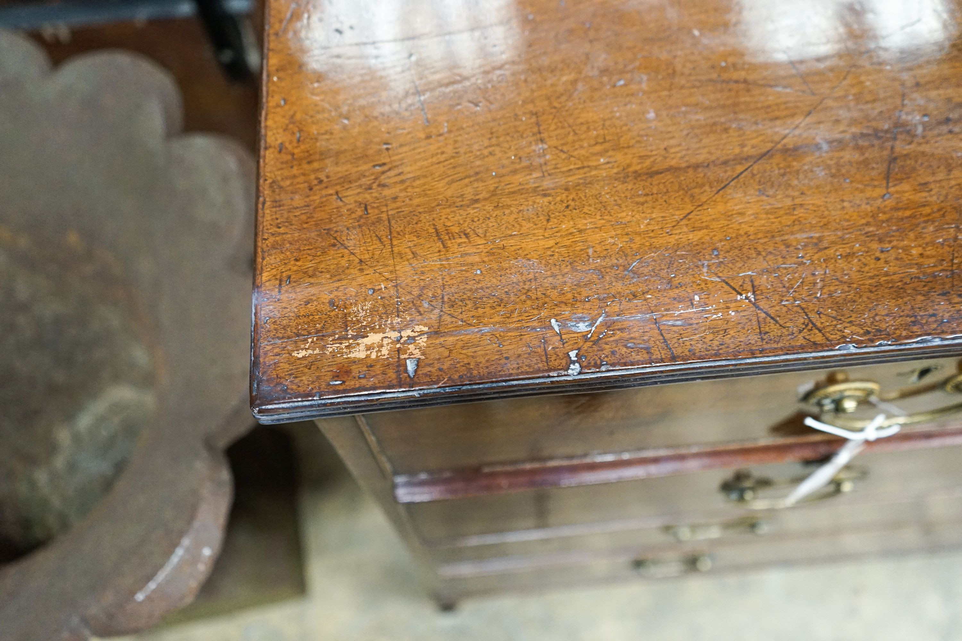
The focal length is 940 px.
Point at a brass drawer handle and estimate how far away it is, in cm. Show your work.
Position in the image: (755, 485)
Edge pixels: (722, 493), (867, 474)
Span in the image = sqrt((867 - 722)^2 + (493 - 474)^2) = 146 px
Real span: about 10.5 cm
Depth = focal length * real span / span in the image = 940 * 10.5 / 146 = 67.6 cm
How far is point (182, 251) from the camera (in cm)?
76.7
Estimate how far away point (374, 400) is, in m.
0.481
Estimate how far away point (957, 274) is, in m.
0.484
